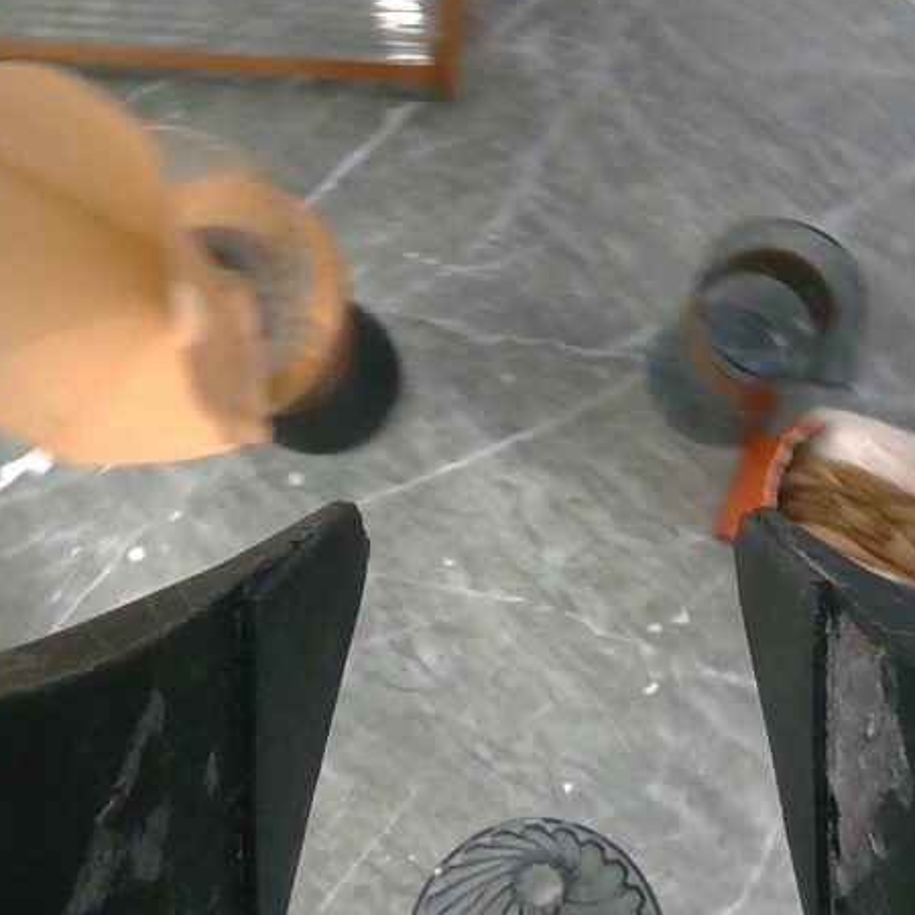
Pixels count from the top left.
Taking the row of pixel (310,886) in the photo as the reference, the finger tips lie above it.
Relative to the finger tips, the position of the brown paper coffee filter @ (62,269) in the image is higher.
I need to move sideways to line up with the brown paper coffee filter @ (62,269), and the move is 6.4in left.
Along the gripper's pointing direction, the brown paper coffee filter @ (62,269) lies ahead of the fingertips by 4.5in.
